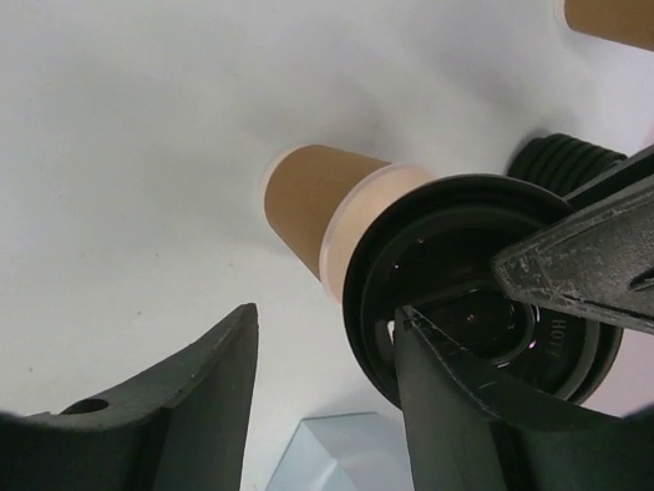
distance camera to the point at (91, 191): 25.1 centimeters.
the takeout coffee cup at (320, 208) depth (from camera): 25.0 centimeters.
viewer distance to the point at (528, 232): 15.0 centimeters.
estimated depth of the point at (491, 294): 15.2 centimeters.
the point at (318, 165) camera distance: 27.5 centimeters.
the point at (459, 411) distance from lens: 7.4 centimeters.
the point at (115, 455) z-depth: 5.1 centimeters.
